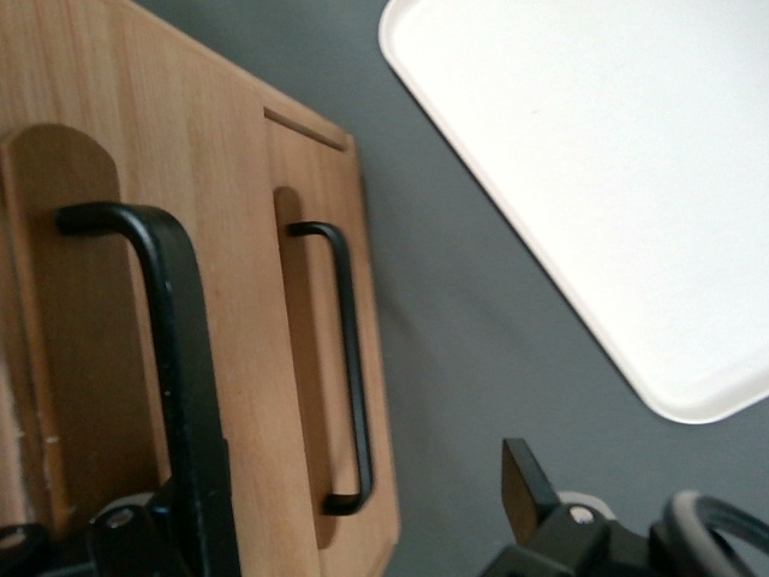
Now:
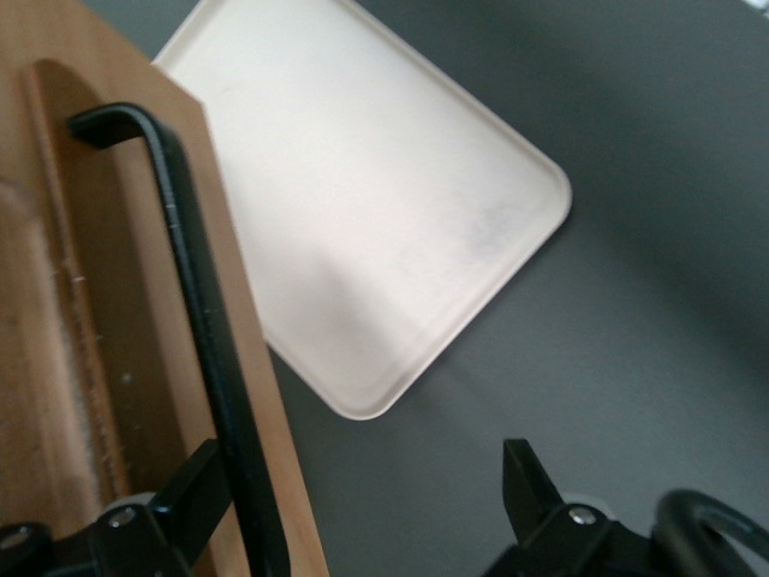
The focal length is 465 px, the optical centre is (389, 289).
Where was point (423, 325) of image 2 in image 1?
out of view
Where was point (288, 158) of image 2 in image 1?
[637, 75]
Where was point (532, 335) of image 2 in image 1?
out of view
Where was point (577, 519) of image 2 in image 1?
on the gripper
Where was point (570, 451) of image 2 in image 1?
out of view
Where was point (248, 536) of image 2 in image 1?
moved
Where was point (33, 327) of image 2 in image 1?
out of view
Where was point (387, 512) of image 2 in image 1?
hidden
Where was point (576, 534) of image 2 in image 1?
on the gripper
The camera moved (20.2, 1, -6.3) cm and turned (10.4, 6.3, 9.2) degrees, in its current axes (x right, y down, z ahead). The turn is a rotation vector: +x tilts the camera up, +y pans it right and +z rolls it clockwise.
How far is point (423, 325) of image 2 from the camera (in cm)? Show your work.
In image 1: out of view, so can't triangulate
Depth by eye ~ 38.8 cm
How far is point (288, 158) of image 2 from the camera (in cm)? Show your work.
In image 1: (637, 75)
Lens distortion: small
Corrected for the turn = (637, 75) rotated by (-10.4, -6.3, -9.2) degrees = (535, 149)
Shift in x = 535 - 288 = 247 px
Pixels from centre = 535 - 389 = 146 px
Depth = (focal length * move right - pixels from centre * move ahead) / shift = (465 * 20.2 - 146 * (-6.3)) / 247 = (9393 - (-919.8)) / 247 = 10312.8 / 247 = 41.8 cm
